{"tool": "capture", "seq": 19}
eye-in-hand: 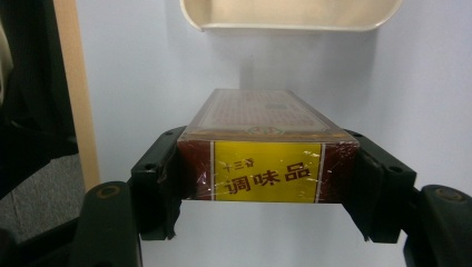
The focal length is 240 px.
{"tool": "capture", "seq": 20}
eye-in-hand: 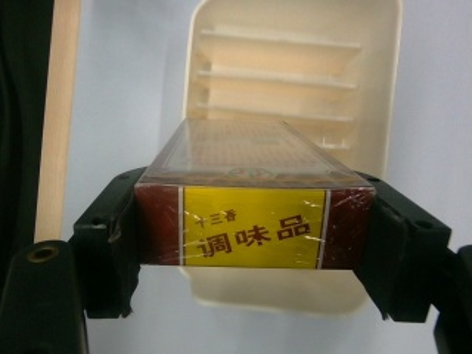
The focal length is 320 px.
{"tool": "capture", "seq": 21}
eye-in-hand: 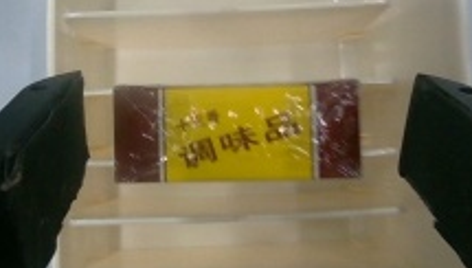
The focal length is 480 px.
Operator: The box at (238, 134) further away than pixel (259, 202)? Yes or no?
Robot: No
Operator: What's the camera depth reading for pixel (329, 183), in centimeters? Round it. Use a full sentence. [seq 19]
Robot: The range from the camera to pixel (329, 183) is 7cm.
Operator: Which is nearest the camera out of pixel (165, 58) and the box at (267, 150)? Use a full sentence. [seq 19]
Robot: Comparing how far pixel (165, 58) and the box at (267, 150) are from the camera, the nearer is the box at (267, 150).
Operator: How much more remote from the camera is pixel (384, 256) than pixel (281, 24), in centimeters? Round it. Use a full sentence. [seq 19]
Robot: Behind pixel (281, 24), at a greater camera distance, sits pixel (384, 256), by 7cm.
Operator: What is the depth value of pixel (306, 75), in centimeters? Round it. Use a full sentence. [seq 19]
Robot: From the look of it, pixel (306, 75) is 25cm from the camera.
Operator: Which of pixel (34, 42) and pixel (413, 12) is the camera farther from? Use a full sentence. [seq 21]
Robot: Comparing pixel (413, 12) and pixel (34, 42), the more distant object is pixel (34, 42).
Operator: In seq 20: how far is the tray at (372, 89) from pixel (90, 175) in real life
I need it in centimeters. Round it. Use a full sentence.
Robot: The segment joining pixel (90, 175) and the tray at (372, 89) has a length of 25cm.
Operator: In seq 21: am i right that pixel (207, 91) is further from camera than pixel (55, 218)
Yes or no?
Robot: Yes
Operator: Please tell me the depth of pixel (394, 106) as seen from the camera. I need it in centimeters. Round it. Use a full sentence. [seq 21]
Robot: The z-distance from the camera to pixel (394, 106) is 18cm.
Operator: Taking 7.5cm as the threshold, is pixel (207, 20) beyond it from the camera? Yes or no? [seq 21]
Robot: Yes
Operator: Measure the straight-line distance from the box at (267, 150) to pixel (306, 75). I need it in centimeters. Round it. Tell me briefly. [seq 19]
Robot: Straight-line distance, the box at (267, 150) to pixel (306, 75): 20cm.
